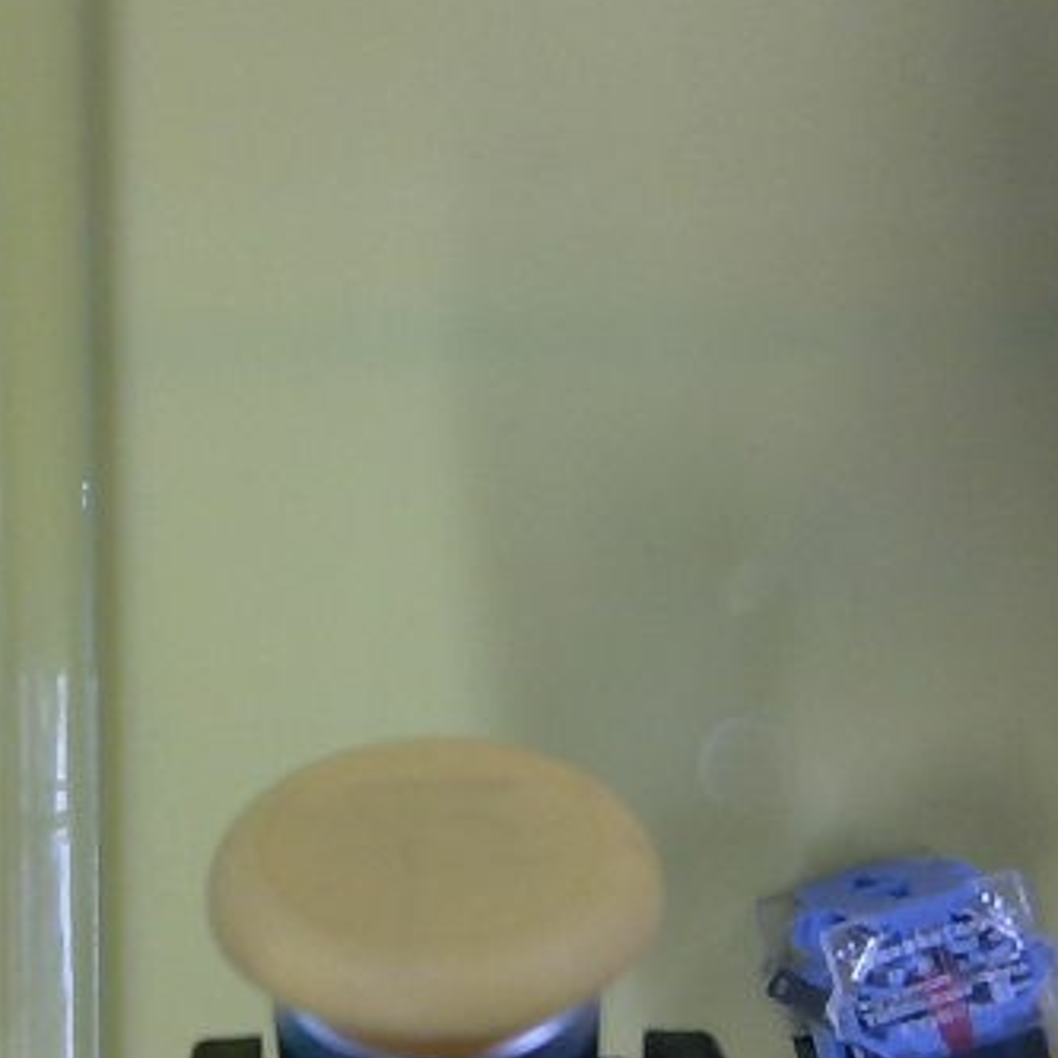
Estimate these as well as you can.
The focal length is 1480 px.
### How wide is the yellow button, for grasping purposes?
That'd be about 4.2 centimeters.

### How far is the yellow button from me, looking through this camera?
It's 14.1 centimeters away.

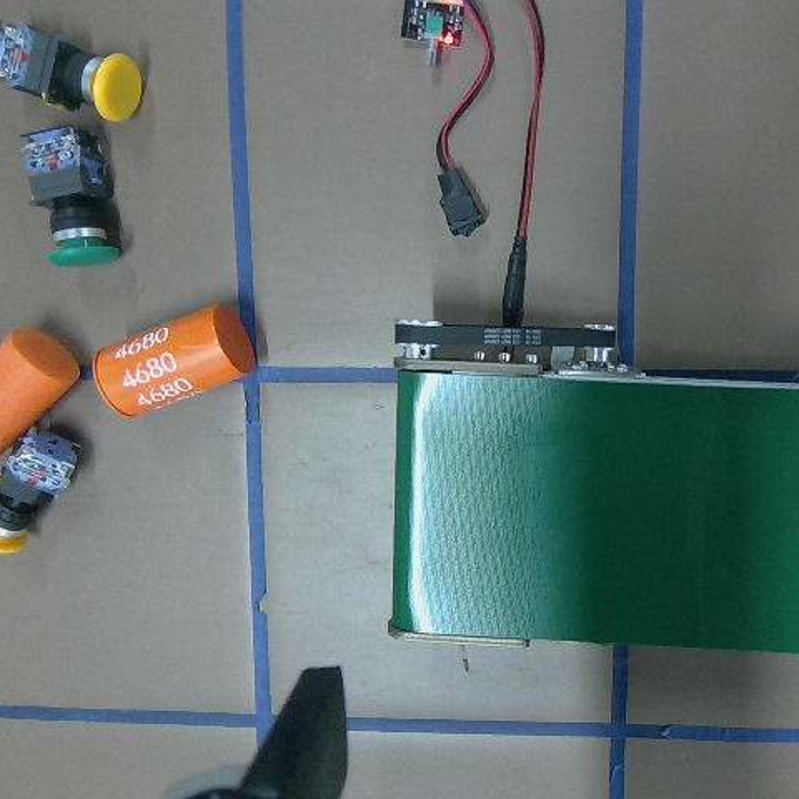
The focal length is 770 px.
### How far is the yellow button at [115, 82] from me, looking through this camera?
It's 45.3 centimeters away.

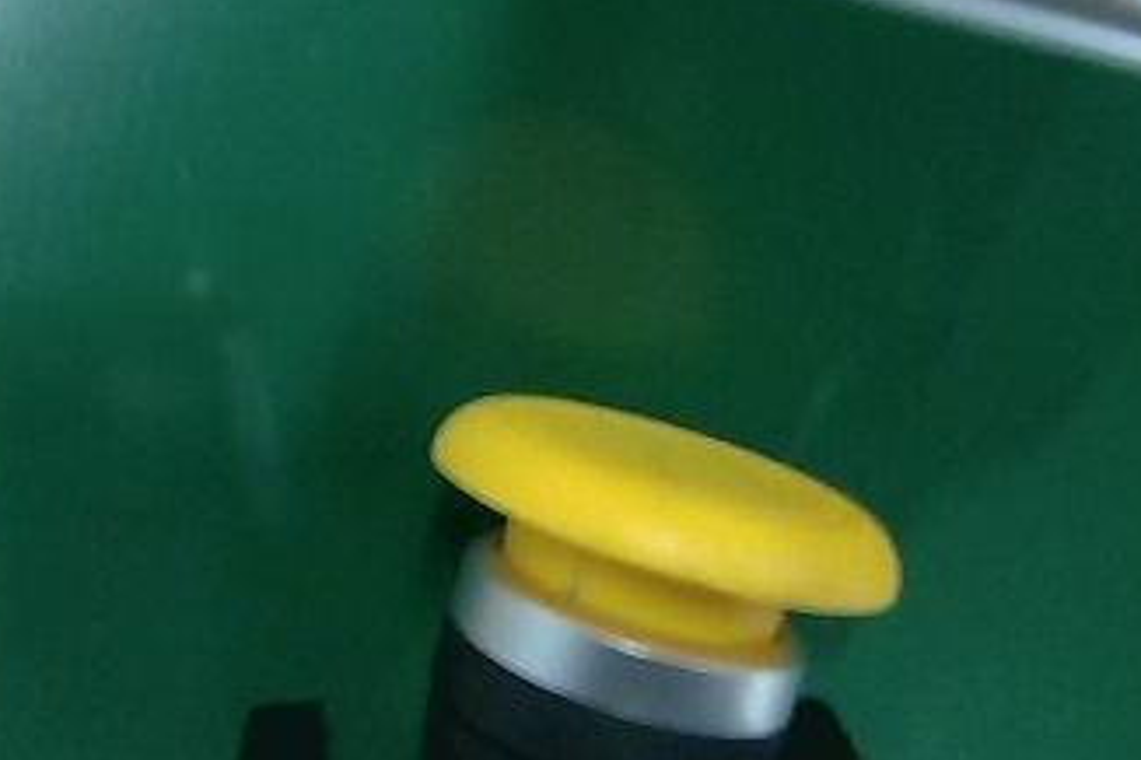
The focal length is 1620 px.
### How far is the yellow button from me, looking through this camera?
It's 12.7 centimeters away.

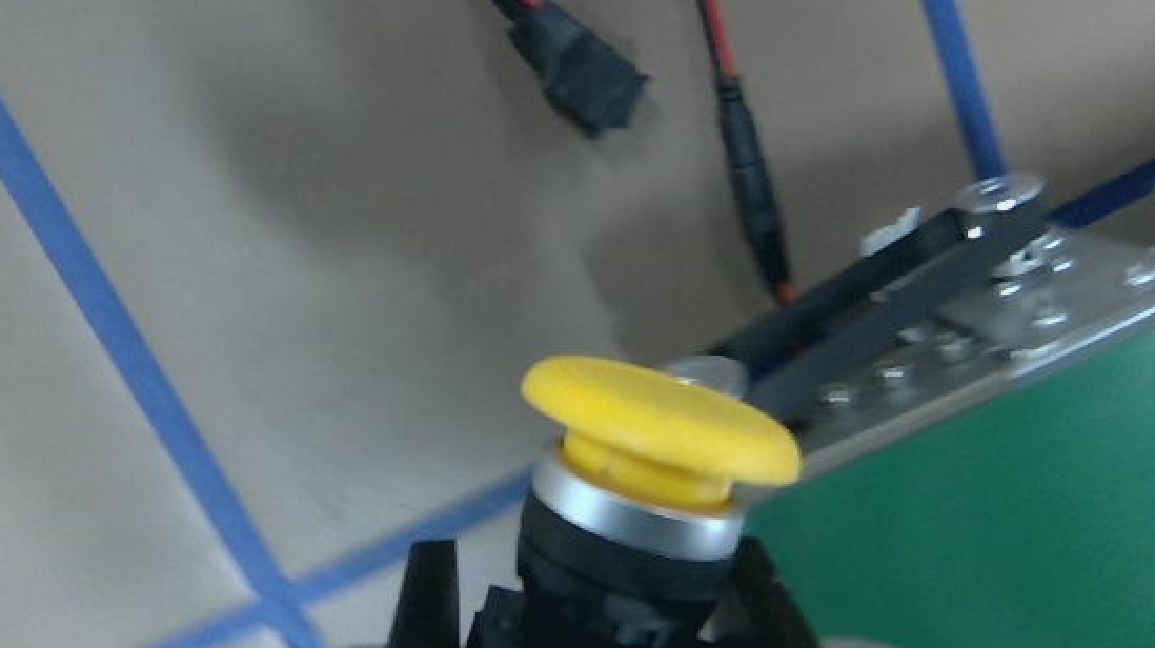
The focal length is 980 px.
### How far is the yellow button from me, looking through this camera?
It's 12.7 centimeters away.

